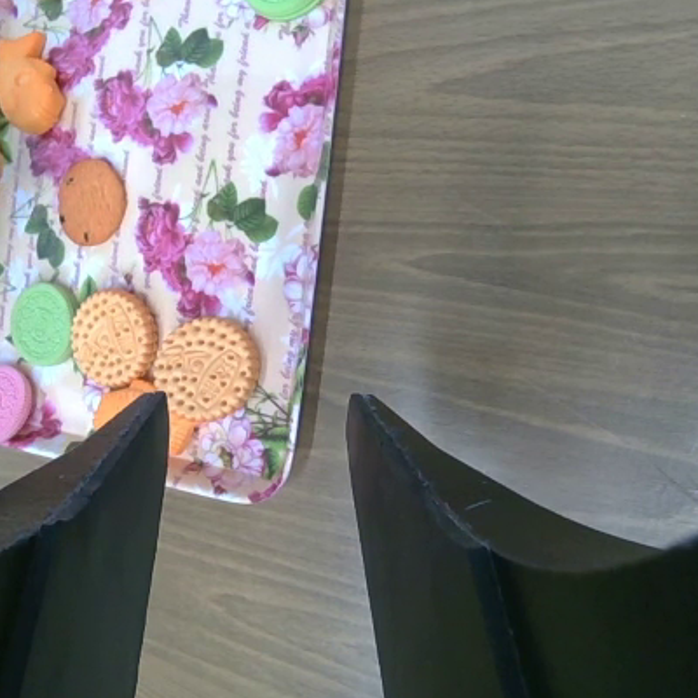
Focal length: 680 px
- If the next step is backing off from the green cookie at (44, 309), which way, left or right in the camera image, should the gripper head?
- right
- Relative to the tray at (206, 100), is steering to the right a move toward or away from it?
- away from
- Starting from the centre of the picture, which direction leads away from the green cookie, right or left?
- right
